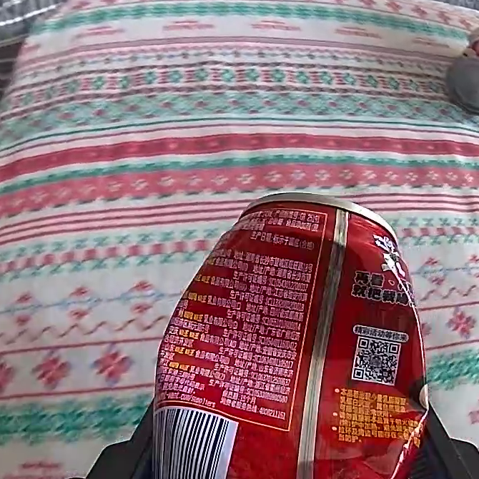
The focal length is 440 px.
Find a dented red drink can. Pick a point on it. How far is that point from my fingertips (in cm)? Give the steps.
Where the fingertips would meet: pixel (293, 403), depth: about 13.1 cm
Dented red drink can: pixel (299, 359), depth: about 8.6 cm
Ahead = object depth - fingertip depth = 8.6 - 13.1 = -4.5 cm
Right of the fingertips: about 0.1 cm
Down from the fingertips: about -2.1 cm
Straight-line distance = sqrt(ahead^2 + right^2 + down^2) = sqrt((-4.5)^2 + 0.1^2 + (-2.1)^2) = 5.0 cm
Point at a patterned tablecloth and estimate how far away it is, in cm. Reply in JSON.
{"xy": [178, 209], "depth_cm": 21.5}
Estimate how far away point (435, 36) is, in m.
0.34
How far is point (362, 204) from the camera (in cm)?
23.7
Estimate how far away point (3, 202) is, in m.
0.20
